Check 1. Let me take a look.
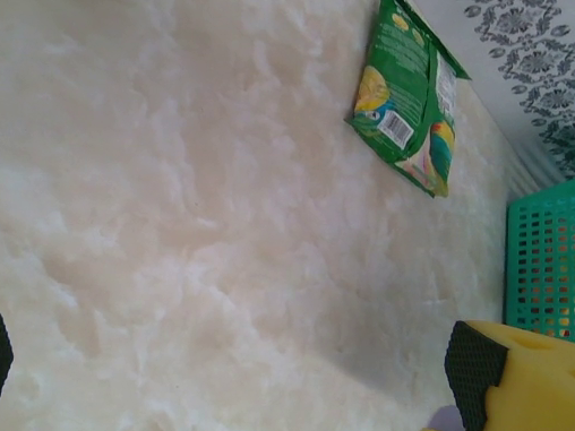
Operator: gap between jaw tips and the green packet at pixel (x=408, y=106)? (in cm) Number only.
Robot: 31.7
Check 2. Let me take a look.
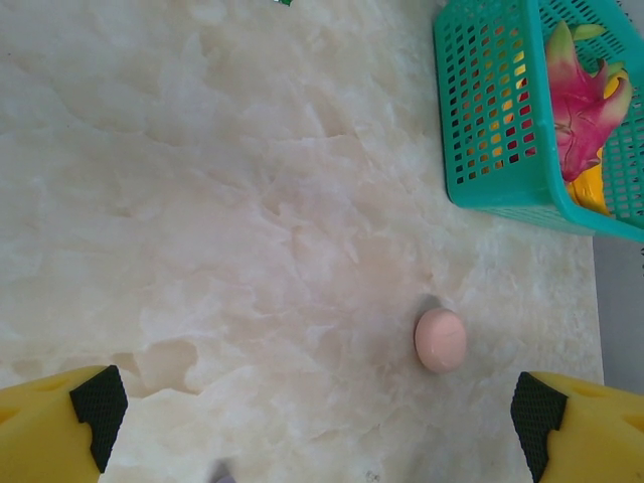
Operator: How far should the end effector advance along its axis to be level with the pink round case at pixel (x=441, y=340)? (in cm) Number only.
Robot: 16.5
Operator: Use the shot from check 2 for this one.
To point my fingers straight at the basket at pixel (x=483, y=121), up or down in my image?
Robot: up
